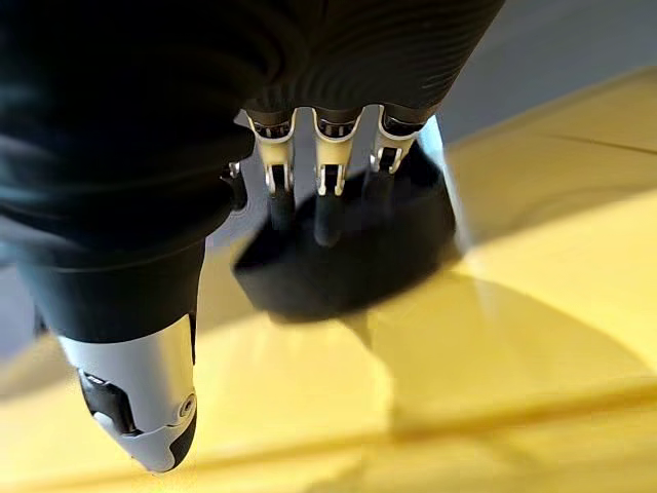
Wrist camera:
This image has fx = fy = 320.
### Which one is closer up, point (254,80) or point (489,379)?
Point (254,80).

### From this vantage point, how far off is point (127,263)?
5.0 cm.

### How far away from the viewer does point (90,240) sit?
4.6 cm.

### If you measured straight from point (494,452) to point (90,240) with a ruler, what would you get?
11.5 cm.

### Does point (494,452) lie farther from the camera than point (347,78)? (yes/no)
Yes.

### depth from camera for point (477,17)
6.7 cm.

